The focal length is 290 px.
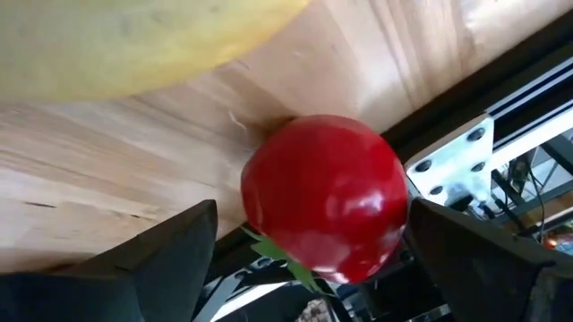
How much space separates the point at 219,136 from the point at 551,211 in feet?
3.90

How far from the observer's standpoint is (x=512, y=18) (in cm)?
12.9

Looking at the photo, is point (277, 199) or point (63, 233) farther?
point (63, 233)

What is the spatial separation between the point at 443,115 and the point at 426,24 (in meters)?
0.06

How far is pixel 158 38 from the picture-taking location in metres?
0.08

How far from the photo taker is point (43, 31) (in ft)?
0.24

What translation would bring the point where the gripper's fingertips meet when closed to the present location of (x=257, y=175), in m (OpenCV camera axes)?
(-0.023, -0.014, 0.000)

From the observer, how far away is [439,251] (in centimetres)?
9.0

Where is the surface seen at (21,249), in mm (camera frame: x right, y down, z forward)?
(-129, 42, 138)

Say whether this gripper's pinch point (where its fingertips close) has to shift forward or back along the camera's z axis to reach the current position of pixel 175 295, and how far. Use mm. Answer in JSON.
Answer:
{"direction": "back", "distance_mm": 34}

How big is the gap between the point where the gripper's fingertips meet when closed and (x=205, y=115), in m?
0.06

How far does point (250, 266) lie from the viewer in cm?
19.2

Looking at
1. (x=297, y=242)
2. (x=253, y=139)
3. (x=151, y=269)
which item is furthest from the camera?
(x=253, y=139)

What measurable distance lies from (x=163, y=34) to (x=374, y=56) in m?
0.08

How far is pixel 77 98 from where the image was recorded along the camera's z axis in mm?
90

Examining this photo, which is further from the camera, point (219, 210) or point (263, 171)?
point (219, 210)

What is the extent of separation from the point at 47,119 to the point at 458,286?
135 millimetres

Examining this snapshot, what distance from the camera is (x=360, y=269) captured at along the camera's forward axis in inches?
4.06

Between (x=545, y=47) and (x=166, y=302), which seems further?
(x=545, y=47)

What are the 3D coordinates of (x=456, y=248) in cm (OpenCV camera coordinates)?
(4.7, 2.4, 8.2)

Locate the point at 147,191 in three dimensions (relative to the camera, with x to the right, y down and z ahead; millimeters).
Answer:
(-68, 14, 136)

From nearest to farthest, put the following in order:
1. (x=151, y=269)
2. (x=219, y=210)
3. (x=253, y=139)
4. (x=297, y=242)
(x=151, y=269), (x=297, y=242), (x=253, y=139), (x=219, y=210)

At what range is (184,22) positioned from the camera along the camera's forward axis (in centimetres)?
8.3

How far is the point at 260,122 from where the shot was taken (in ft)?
0.42

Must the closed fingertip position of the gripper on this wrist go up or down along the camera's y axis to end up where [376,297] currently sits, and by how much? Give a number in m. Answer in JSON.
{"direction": "down", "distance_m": 0.047}

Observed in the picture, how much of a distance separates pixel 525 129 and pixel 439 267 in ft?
0.50
